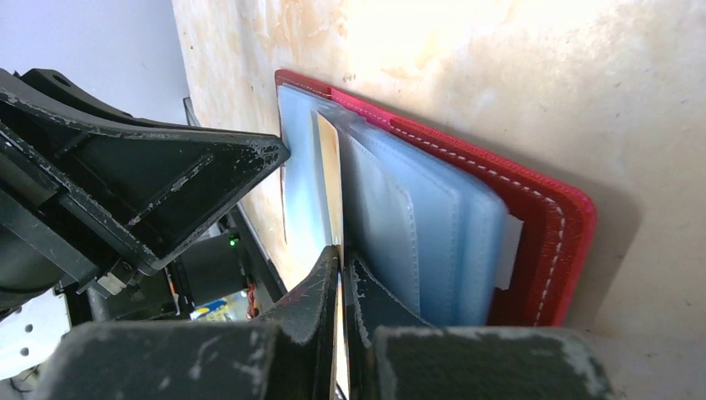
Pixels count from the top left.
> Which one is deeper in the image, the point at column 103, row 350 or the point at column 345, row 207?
the point at column 345, row 207
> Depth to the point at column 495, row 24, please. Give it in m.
0.072 m
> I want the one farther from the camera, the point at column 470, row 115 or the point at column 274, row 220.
the point at column 274, row 220
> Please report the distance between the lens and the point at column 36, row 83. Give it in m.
0.165 m
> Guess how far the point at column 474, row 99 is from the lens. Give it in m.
0.082 m
